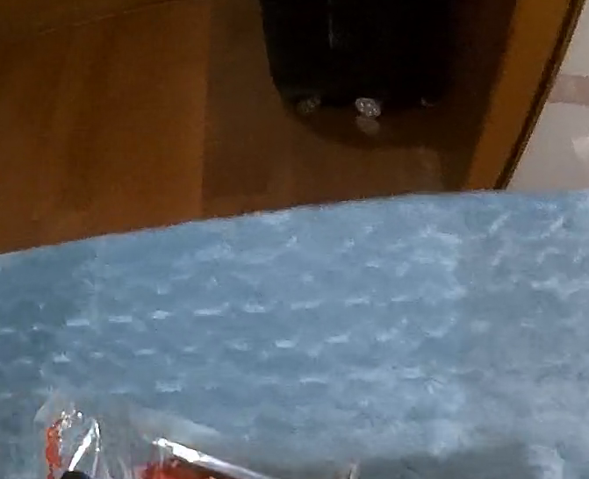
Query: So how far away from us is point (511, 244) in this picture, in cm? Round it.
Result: Depth: 16 cm.
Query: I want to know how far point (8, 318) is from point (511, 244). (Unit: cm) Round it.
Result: Looks like 17 cm.
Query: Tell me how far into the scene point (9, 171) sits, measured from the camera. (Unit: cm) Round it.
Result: Somewhere near 103 cm.
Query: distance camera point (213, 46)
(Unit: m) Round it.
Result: Maybe 1.11 m.
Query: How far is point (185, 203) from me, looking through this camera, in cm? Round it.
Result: Its depth is about 94 cm.
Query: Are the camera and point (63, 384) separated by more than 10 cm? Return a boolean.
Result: True
